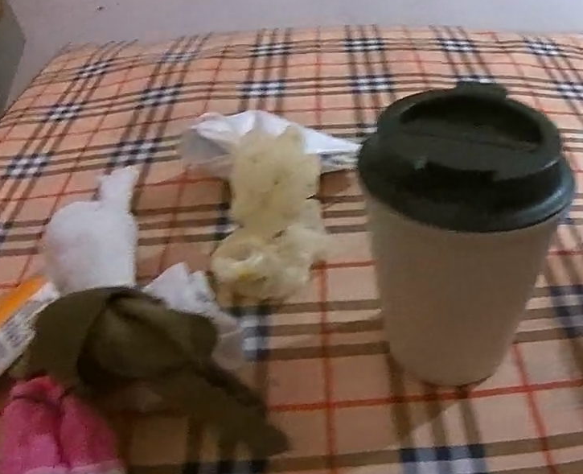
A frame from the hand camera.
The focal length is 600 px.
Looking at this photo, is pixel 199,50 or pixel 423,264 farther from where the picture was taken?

pixel 199,50

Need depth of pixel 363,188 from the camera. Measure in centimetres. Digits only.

23.2

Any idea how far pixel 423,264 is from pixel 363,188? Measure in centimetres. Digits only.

3.7

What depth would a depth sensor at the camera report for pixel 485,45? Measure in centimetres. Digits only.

62.1

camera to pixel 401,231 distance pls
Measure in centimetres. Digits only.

22.1

